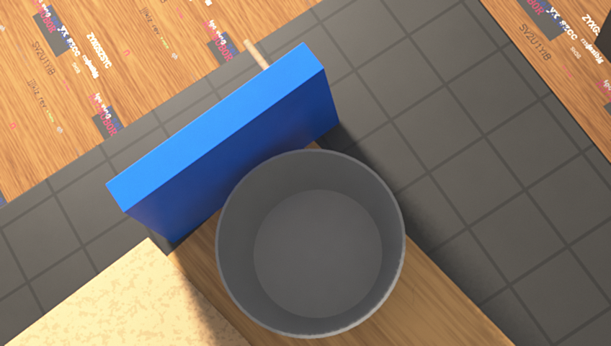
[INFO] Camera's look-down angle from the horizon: 73°
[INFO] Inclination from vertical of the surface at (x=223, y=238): 12°
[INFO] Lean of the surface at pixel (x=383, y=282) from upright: 22°
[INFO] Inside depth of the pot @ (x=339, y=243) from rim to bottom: 4.3 centimeters
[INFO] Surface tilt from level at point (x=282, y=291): 0°
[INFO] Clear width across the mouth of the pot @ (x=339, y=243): 11.6 centimeters
